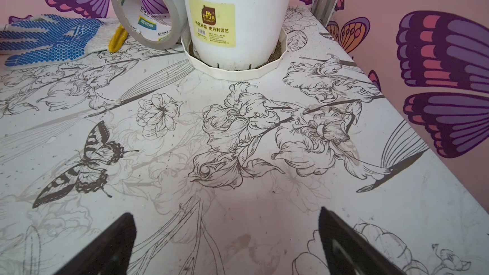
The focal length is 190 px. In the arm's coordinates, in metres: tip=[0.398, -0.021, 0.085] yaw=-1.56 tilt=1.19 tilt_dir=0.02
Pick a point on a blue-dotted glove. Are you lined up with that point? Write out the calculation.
Blue-dotted glove: at (46, 38)
Spot straight below the gripper: (228, 250)
Gap right in the picture ≈ -0.306 m
Gap up in the picture ≈ 0.272 m
Picture right, in the arm's axes = (cos(yaw), sin(yaw)) = (cos(-1.56), sin(-1.56)) = (0.011, -1.000)
Picture up, in the arm's axes = (-sin(yaw), cos(yaw)) = (1.000, 0.011)
Move = gap right × picture right + gap up × picture up = -0.306 × (0.011, -1.000) + 0.272 × (1.000, 0.011) = (0.269, 0.309) m
Goal = tip + move = (0.398, -0.021) + (0.269, 0.309) = (0.667, 0.288) m
Distance to move = √(0.269² + 0.309²) = 0.410 m
Lined up (within 0.02 m)? 0.410 ≥ 0.02, so no
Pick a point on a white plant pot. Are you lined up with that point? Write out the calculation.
White plant pot: at (239, 9)
Spot straight below the gripper: (228, 250)
Gap right in the picture ≈ 0.011 m
Gap up in the picture ≈ 0.188 m
Picture right, in the arm's axes = (cos(yaw), sin(yaw)) = (cos(-1.56), sin(-1.56)) = (0.011, -1.000)
Picture up, in the arm's axes = (-sin(yaw), cos(yaw)) = (1.000, 0.011)
Move = gap right × picture right + gap up × picture up = 0.011 × (0.011, -1.000) + 0.188 × (1.000, 0.011) = (0.188, -0.009) m
Goal = tip + move = (0.398, -0.021) + (0.188, -0.009) = (0.586, -0.030) m
Distance to move = √(0.188² + (-0.009)²) = 0.188 m
Lined up (within 0.02 m)? 0.188 ≥ 0.02, so no
